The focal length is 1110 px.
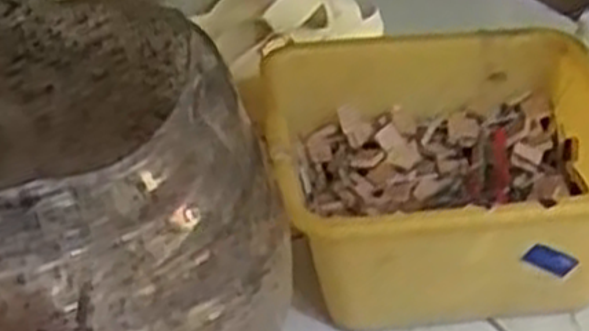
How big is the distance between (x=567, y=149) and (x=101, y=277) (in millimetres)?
573

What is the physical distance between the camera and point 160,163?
378 mm

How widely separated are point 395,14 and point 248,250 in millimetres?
878

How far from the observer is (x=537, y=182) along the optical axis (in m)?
0.823

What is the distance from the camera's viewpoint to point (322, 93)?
0.893 metres

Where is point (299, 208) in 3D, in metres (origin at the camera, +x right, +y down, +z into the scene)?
(0.003, 0.027, 0.698)

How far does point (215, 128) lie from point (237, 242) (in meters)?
0.045

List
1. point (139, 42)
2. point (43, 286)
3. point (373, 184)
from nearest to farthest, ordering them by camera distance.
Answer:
point (43, 286) < point (139, 42) < point (373, 184)

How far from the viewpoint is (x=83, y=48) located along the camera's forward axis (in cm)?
53.4

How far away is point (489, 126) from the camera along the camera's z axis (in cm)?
88.6

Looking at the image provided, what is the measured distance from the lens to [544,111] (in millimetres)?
894

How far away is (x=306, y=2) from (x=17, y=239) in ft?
2.490

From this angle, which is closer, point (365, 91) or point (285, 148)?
point (285, 148)

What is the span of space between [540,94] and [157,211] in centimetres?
58.3

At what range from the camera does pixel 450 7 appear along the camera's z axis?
125.1 cm

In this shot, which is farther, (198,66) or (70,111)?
(70,111)

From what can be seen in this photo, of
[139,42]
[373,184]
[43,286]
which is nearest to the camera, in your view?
[43,286]

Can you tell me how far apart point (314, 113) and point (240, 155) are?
0.454m

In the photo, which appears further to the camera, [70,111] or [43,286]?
[70,111]

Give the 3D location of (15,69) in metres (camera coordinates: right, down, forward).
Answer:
(-0.137, -0.047, 0.549)

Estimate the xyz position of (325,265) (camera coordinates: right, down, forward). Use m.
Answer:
(0.020, 0.064, 0.708)

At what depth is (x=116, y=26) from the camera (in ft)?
1.670

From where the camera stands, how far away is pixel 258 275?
41.8 centimetres
